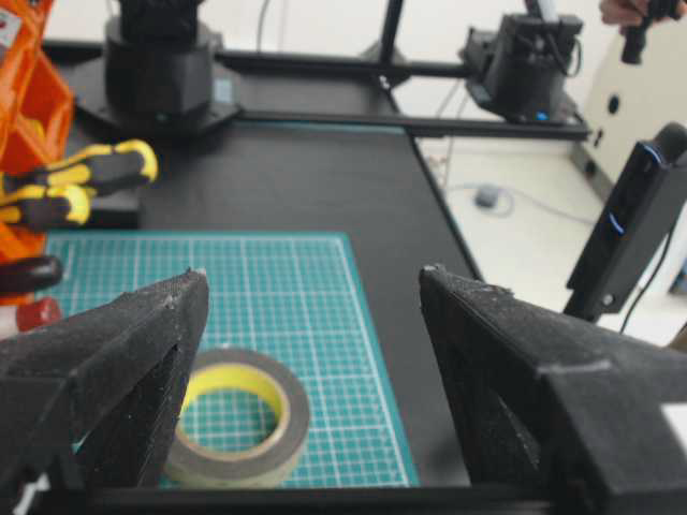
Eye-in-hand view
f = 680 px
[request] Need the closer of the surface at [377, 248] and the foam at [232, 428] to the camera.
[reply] the foam at [232, 428]
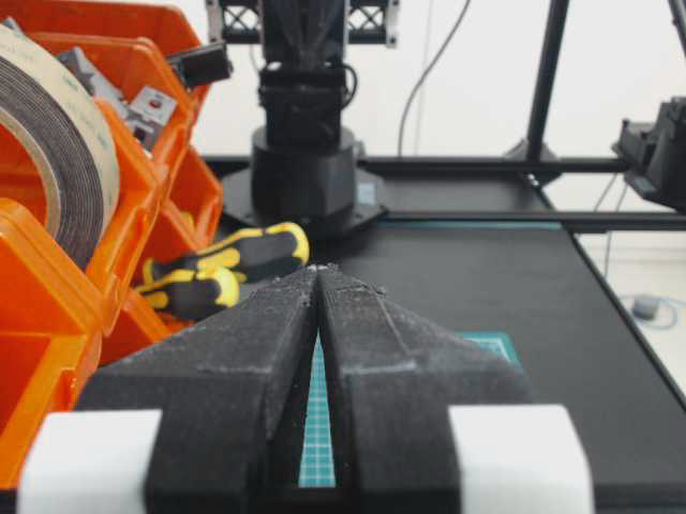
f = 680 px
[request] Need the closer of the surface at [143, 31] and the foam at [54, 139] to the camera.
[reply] the foam at [54, 139]
